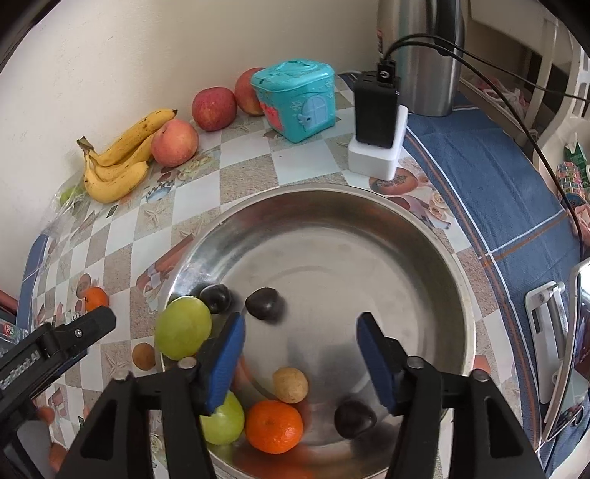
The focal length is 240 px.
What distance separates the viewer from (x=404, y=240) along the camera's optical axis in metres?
0.163

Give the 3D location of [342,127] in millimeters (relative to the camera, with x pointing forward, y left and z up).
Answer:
(272, -59, 143)

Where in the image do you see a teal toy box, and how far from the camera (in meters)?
[296, 101], 0.217 meters

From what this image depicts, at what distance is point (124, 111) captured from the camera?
0.308 meters

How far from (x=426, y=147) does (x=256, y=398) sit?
0.995ft

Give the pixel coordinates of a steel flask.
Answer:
(419,51)

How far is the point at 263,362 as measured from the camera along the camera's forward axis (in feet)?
0.520

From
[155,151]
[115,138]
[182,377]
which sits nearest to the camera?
[182,377]

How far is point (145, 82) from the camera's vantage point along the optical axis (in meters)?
0.284

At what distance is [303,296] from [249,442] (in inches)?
4.65

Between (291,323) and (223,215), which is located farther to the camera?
(223,215)

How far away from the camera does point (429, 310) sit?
0.472ft

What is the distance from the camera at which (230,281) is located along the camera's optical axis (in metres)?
0.194

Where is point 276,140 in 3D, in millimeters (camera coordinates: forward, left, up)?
(279, 23, 125)

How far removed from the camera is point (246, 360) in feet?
0.530

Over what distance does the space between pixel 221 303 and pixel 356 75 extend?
16.50 inches

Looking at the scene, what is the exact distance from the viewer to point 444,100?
240mm

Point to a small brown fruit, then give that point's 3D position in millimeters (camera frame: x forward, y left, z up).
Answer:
(290, 385), at (130, 3, -93)

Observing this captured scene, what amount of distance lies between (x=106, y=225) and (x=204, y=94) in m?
0.249

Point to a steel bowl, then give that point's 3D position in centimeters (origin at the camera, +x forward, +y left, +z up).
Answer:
[435, 262], at (14.3, -9.8, -1.4)

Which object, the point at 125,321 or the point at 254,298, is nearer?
the point at 254,298

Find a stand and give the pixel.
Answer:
[544,342]
